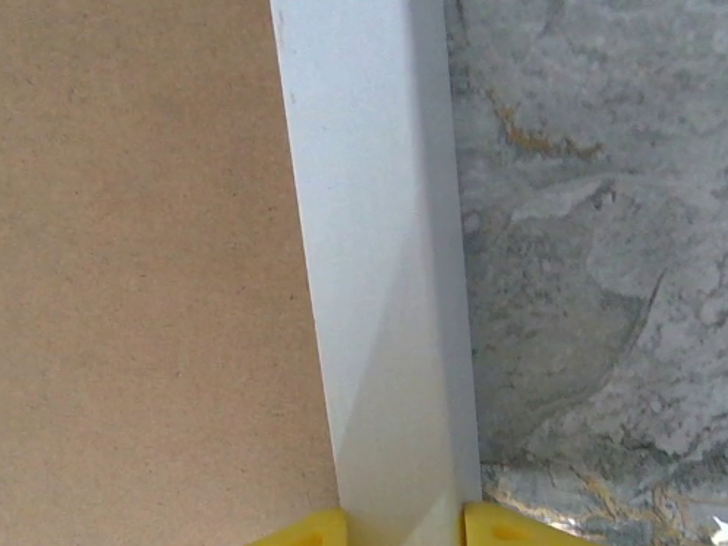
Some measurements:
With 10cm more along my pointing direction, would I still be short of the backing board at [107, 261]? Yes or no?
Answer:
No
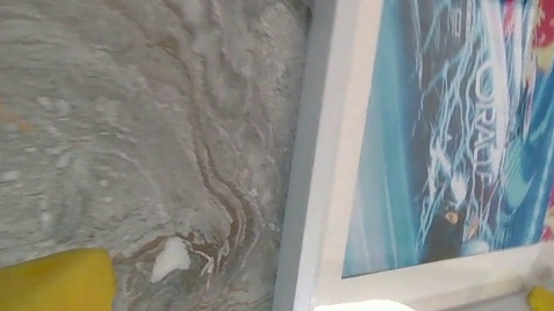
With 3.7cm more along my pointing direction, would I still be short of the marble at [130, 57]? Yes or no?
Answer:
Yes
